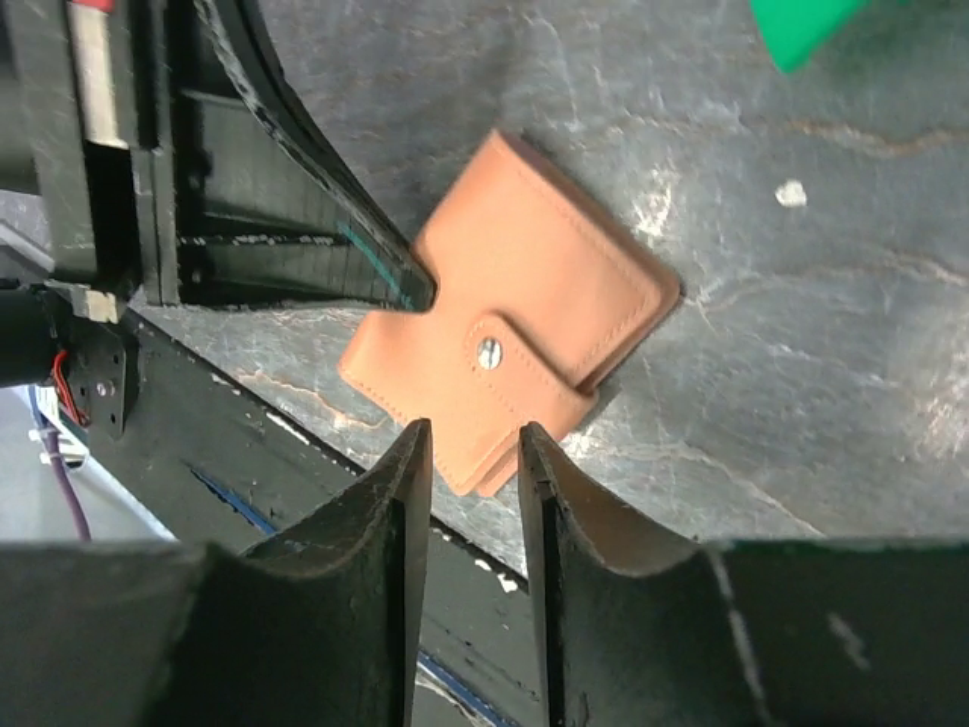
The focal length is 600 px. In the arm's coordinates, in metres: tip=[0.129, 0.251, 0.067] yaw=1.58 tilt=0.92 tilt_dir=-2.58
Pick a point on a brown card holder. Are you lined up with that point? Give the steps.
Brown card holder: at (550, 294)
Where the gripper would land if it went straight down: (548, 407)
Gap right in the image ≈ 0.000 m
Gap up in the image ≈ 0.035 m
Image right, in the arm's axes = (cos(yaw), sin(yaw)) = (cos(1.58), sin(1.58)) = (-0.009, 1.000)
Image up, in the arm's axes = (-sin(yaw), cos(yaw)) = (-1.000, -0.009)
Move = gap right · image right + gap up · image up = 0.000 · (-0.009, 1.000) + 0.035 · (-1.000, -0.009) = (-0.035, 0.000) m
Goal = tip + move = (0.129, 0.251) + (-0.035, 0.000) = (0.094, 0.251) m
Length of the move = √((-0.035)² + 0.000²) = 0.035 m
Lined up (within 0.02 m)? 0.035 ≥ 0.02, so no
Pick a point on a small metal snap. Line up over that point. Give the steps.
Small metal snap: at (489, 349)
Where the gripper would land if it went straight down: (548, 407)
Gap right in the image ≈ -0.021 m
Gap up in the image ≈ 0.017 m
Image right, in the arm's axes = (cos(yaw), sin(yaw)) = (cos(1.58), sin(1.58)) = (-0.009, 1.000)
Image up, in the arm's axes = (-sin(yaw), cos(yaw)) = (-1.000, -0.009)
Move = gap right · image right + gap up · image up = -0.021 · (-0.009, 1.000) + 0.017 · (-1.000, -0.009) = (-0.017, -0.021) m
Goal = tip + move = (0.129, 0.251) + (-0.017, -0.021) = (0.112, 0.230) m
Length of the move = √((-0.017)² + (-0.021)²) = 0.027 m
Lined up to begin with (within 0.02 m)? 0.027 ≥ 0.02, so no
